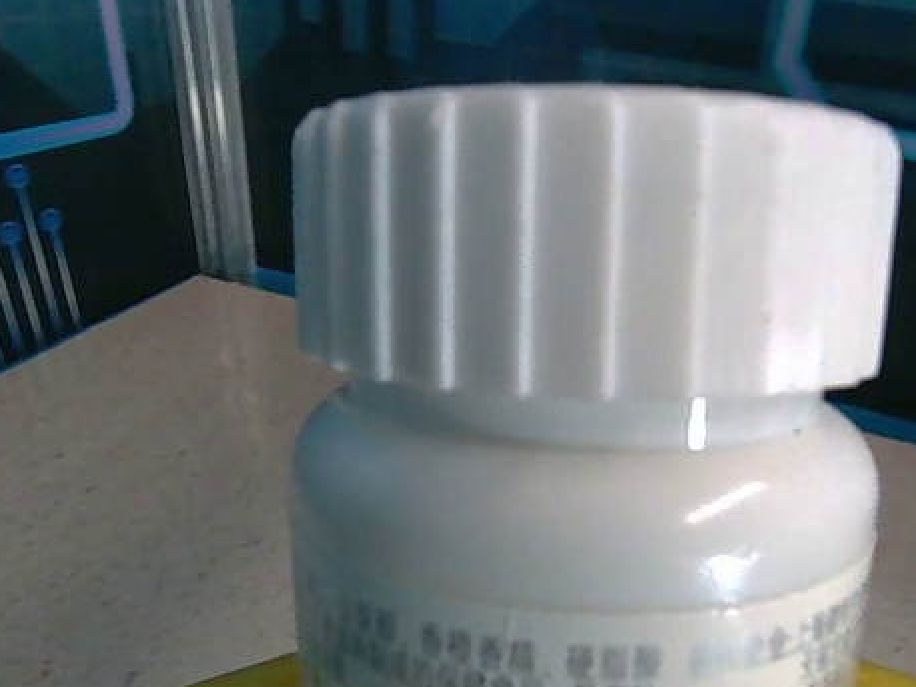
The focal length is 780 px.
the ribbed white cap located at x=532, y=241 depth (inches): 1.6
the ribbed white cap located at x=532, y=241 - width (inches): 0.7
the ribbed white cap located at x=532, y=241 actual length (inches): 1.6
the ribbed white cap located at x=532, y=241 / the white plastic bottle located at x=584, y=495 distance (inches): 0.6
